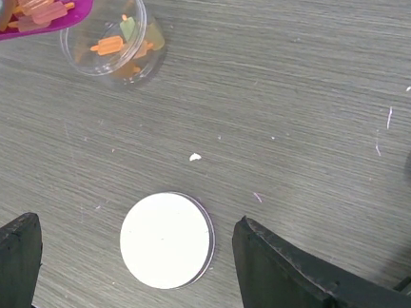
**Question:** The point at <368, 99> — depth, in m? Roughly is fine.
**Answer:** The depth is 0.34 m.

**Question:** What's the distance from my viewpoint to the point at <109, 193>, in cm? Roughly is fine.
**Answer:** 38 cm or so.

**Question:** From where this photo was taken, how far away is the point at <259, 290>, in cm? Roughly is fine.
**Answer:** Its depth is about 12 cm.

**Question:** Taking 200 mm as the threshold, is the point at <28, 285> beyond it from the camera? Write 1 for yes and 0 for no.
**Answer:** 0

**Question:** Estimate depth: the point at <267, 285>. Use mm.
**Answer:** Around 111 mm.

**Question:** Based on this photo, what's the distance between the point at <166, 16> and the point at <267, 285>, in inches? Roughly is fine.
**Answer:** I get 14 in.

